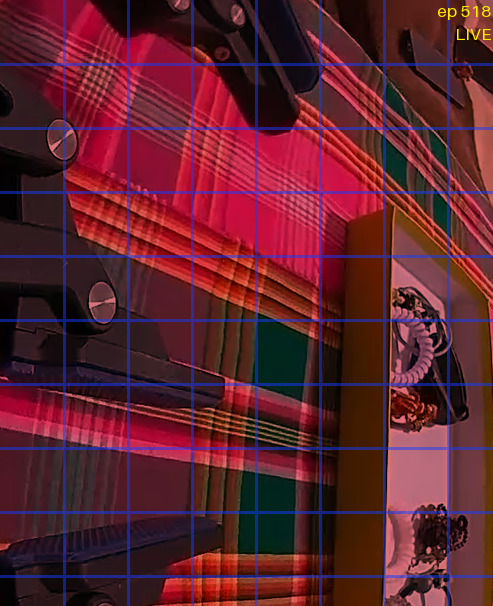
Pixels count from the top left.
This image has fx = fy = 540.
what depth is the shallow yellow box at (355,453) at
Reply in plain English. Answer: That's 271 mm.
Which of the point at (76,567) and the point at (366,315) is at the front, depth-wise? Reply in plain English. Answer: The point at (76,567), I think.
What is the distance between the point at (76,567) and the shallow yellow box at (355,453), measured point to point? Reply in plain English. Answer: It comes to 220 mm.
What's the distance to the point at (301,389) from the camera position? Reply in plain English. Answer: Looks like 274 mm.
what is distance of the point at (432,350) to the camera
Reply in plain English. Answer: About 332 mm.
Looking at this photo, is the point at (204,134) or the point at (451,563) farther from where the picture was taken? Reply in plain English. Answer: The point at (451,563) lies farther out.
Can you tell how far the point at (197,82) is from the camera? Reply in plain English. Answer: Roughly 275 mm.
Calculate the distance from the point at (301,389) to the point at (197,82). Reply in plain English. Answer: The distance is about 174 mm.
